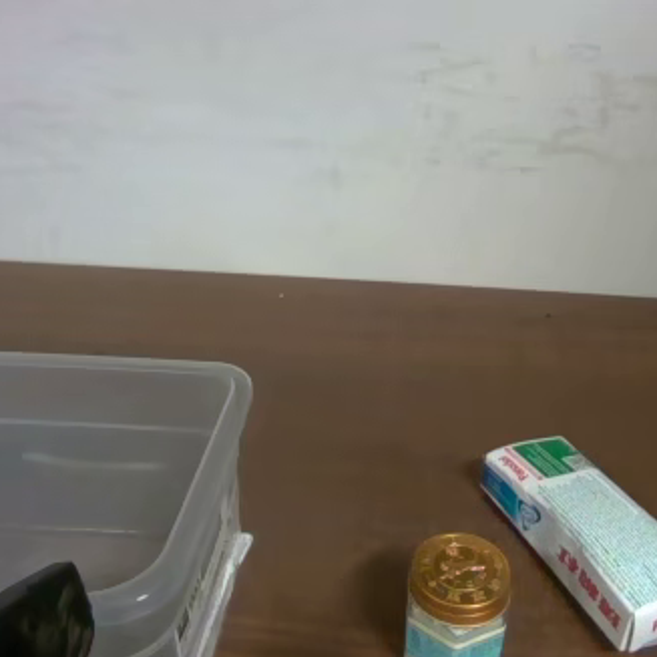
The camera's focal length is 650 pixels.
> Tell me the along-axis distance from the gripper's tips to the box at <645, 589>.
13.7 centimeters
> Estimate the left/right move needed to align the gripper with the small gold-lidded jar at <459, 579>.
Right: 2.1 centimeters
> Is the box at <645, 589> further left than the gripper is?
No
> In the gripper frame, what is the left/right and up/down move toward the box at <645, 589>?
Right: 10.2 centimeters, down: 13.0 centimeters
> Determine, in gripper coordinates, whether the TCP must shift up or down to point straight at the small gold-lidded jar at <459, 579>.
Down
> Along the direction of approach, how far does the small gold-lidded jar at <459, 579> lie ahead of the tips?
12.0 centimeters
